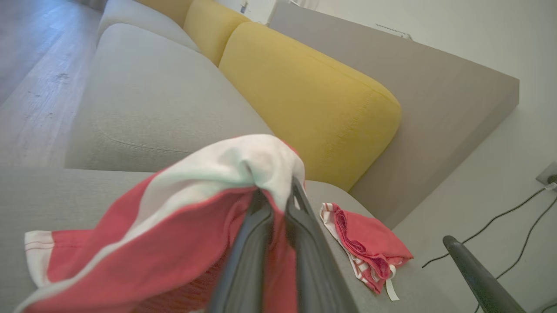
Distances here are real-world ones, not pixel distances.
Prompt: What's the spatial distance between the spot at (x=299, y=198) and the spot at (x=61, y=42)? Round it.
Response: Approximately 201 cm.

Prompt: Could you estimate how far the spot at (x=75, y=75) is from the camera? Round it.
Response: Approximately 107 cm.

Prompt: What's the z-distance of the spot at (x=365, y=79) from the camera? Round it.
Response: Approximately 68 cm.

